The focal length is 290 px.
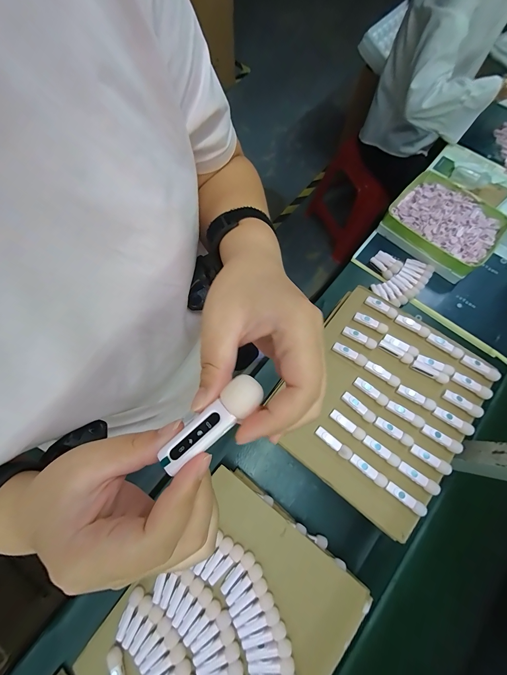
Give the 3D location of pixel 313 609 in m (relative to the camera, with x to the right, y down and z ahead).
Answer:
(0.090, 0.406, 0.427)

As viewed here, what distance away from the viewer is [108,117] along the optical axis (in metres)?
0.161

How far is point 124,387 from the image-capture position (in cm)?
23.4

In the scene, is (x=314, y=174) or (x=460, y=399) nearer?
(x=460, y=399)

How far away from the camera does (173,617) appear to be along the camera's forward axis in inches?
16.63

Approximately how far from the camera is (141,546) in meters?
0.125

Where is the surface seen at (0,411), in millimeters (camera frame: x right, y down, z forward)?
(-158, 46, 178)

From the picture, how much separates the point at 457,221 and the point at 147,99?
69.7 centimetres

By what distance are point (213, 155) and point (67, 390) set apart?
0.783 ft

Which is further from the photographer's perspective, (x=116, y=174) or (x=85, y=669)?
(x=85, y=669)

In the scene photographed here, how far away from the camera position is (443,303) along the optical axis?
65.4cm

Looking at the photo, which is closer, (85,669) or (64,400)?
(64,400)

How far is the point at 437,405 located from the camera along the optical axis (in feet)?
1.589

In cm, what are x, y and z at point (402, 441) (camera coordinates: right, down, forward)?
(24.6, 17.1, 47.3)

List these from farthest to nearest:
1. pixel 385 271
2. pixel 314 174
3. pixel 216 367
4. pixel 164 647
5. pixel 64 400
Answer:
pixel 314 174
pixel 385 271
pixel 164 647
pixel 64 400
pixel 216 367

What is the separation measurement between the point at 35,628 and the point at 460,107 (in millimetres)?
1715

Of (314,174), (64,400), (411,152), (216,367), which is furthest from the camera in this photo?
(314,174)

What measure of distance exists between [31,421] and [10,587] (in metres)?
1.030

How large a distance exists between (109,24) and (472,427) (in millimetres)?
620

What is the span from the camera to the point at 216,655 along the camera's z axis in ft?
1.326

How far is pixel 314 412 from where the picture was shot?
156 millimetres

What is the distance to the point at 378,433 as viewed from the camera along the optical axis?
1.578 ft

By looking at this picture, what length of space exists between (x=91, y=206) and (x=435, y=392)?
0.557 m
